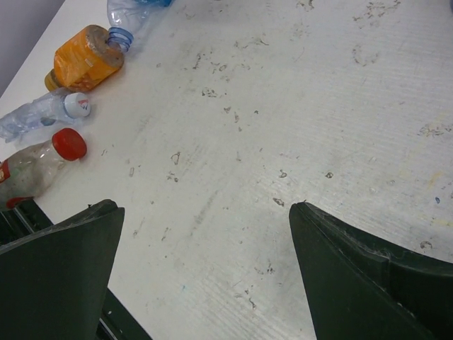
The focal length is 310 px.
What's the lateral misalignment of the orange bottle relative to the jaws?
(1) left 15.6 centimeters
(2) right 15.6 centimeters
(1) left 15.6 centimeters
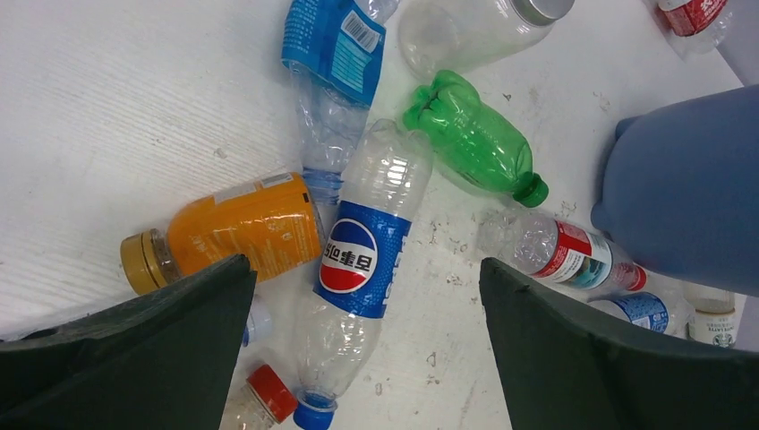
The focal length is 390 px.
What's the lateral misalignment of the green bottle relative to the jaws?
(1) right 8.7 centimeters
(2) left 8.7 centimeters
(1) right 8.7 centimeters
